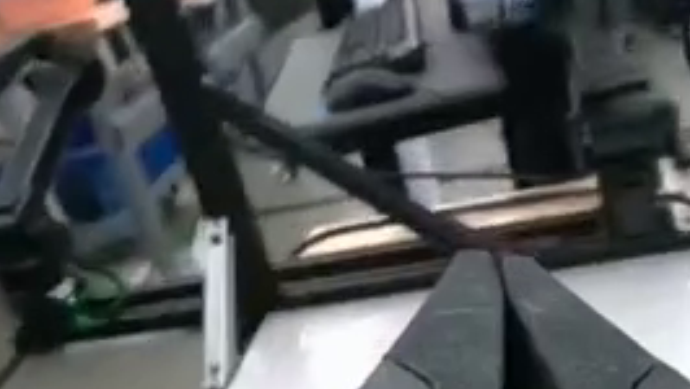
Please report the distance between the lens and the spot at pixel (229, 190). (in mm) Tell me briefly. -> Estimated at 848 mm.
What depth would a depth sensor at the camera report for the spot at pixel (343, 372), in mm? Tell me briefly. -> 768 mm or so.
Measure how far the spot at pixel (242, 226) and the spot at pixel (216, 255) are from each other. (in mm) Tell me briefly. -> Around 39 mm.
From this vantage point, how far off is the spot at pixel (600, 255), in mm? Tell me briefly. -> Approximately 777 mm.
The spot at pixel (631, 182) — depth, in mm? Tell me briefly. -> 719 mm from the camera.
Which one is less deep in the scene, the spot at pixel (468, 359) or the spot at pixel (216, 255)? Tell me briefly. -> The spot at pixel (468, 359), it seems.
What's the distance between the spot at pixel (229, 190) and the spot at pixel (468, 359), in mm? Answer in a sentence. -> That's roughly 784 mm.
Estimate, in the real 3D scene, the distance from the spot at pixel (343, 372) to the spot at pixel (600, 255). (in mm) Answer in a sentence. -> My estimate is 263 mm.
